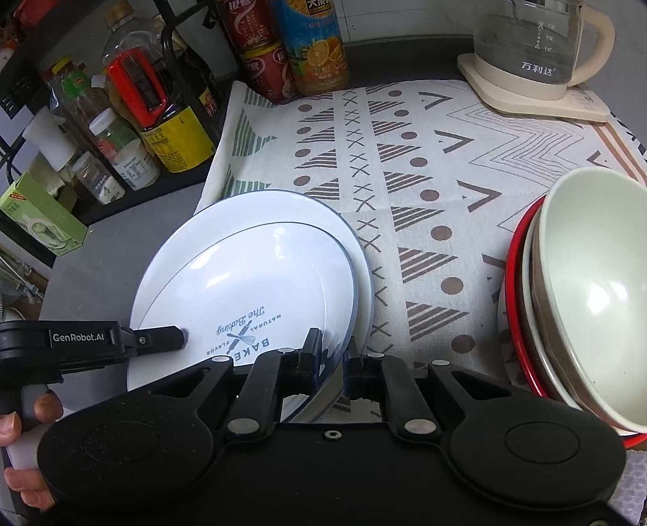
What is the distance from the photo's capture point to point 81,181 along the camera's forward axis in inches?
12.46

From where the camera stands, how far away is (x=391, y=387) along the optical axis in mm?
76

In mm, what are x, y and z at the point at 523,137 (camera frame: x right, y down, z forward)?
(224, -153, 275)

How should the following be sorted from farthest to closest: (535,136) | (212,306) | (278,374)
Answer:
(535,136), (212,306), (278,374)

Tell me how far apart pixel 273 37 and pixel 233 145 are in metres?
0.180

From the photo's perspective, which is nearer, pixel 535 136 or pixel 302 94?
pixel 535 136

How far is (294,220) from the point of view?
19.8 cm

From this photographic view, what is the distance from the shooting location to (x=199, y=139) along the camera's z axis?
30.2cm

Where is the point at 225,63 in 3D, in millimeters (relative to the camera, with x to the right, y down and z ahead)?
(-167, -320, 369)

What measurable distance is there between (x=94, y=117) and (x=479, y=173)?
1.592ft

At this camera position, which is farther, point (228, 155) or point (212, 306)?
point (228, 155)

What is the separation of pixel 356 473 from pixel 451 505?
18 mm

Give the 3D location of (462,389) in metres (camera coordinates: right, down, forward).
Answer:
(0.034, 0.032, 0.069)

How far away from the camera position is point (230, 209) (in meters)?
0.211

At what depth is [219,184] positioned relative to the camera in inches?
11.76

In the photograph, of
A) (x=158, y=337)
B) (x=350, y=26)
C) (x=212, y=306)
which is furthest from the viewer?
(x=350, y=26)

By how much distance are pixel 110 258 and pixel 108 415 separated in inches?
15.28

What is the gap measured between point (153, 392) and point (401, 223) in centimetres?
22.7

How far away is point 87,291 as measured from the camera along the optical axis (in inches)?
12.66

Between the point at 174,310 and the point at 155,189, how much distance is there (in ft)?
0.787

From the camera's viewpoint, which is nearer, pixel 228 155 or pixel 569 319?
pixel 569 319

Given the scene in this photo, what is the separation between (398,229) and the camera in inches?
9.88

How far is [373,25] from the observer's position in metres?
0.352
